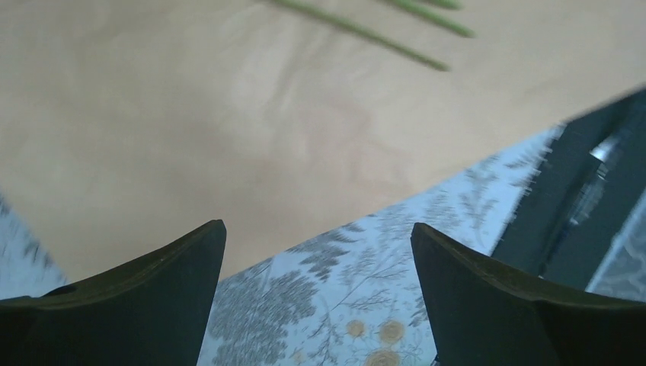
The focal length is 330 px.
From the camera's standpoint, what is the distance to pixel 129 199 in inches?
11.19

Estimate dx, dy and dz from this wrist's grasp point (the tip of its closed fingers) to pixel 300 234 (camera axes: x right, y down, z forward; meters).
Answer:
(-0.020, 0.026, 0.157)

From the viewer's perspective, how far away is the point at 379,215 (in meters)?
0.309

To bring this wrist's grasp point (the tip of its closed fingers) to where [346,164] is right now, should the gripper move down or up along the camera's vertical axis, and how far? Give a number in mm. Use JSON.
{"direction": "up", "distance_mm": 38}

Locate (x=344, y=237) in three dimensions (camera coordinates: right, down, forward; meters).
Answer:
(0.019, 0.048, 0.312)

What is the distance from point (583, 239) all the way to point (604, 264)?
0.138ft

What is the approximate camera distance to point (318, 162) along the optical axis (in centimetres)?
28.9

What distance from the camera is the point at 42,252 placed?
290mm

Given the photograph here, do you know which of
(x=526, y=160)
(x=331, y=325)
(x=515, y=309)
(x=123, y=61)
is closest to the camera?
(x=515, y=309)

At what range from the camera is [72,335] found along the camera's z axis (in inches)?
2.31

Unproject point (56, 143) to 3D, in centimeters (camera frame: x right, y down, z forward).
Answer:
(-22.2, -3.5, 26.8)

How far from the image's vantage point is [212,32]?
0.256 meters

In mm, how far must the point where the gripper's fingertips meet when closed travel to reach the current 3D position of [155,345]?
79

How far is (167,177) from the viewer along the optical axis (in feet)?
0.925

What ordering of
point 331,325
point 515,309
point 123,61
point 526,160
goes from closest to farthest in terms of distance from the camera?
point 515,309
point 123,61
point 526,160
point 331,325

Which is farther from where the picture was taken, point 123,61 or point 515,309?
point 123,61

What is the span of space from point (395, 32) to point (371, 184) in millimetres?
130

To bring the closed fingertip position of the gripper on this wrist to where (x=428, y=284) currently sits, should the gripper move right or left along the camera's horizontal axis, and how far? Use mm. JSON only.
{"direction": "right", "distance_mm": 43}

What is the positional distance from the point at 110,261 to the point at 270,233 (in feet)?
0.488

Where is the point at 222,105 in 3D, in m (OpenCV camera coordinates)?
(-0.085, -0.067, 0.270)

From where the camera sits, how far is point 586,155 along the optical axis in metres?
0.310

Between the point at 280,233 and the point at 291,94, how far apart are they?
12.5 centimetres

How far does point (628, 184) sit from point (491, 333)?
354mm

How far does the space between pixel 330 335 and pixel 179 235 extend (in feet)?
0.595

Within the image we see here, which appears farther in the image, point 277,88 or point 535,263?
point 535,263

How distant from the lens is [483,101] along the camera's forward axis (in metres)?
0.290

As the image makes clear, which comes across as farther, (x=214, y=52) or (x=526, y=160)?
(x=526, y=160)
